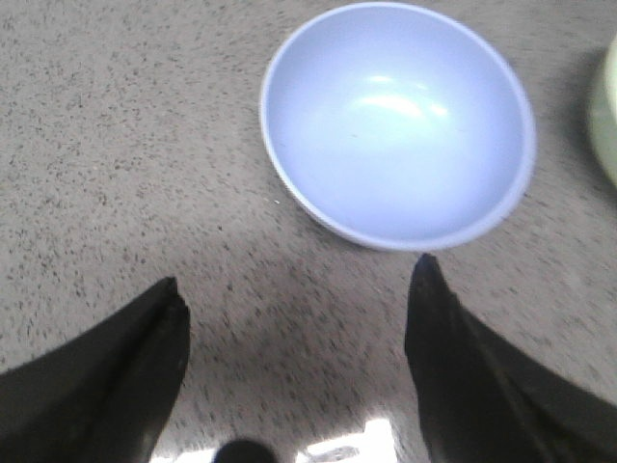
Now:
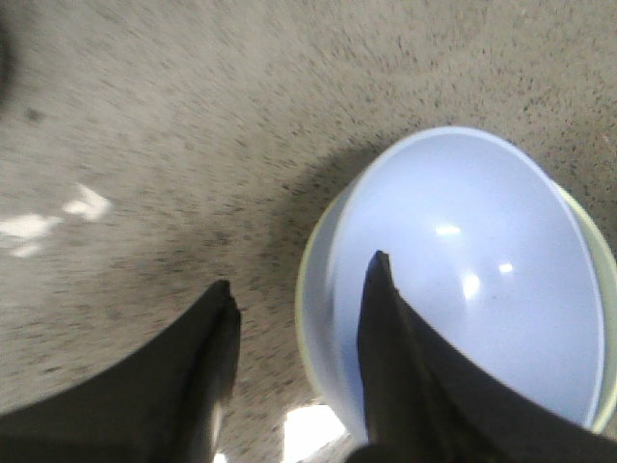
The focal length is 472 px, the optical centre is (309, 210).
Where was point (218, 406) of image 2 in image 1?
on the gripper
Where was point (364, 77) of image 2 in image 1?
out of view
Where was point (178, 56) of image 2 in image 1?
out of view
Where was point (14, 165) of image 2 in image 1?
out of view
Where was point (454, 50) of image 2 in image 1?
out of view
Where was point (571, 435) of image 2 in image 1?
on the gripper
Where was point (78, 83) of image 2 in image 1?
out of view
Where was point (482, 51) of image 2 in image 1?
out of view
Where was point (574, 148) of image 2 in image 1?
out of view
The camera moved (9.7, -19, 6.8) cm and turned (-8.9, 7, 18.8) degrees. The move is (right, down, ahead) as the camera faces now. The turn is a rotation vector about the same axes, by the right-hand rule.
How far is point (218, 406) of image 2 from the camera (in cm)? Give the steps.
Same point in image 1: it moves with the camera, so can't triangulate
Depth by eye: about 9.7 cm
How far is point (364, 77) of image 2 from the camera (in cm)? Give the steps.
Same point in image 1: out of view, so can't triangulate
Depth by eye: about 26.0 cm
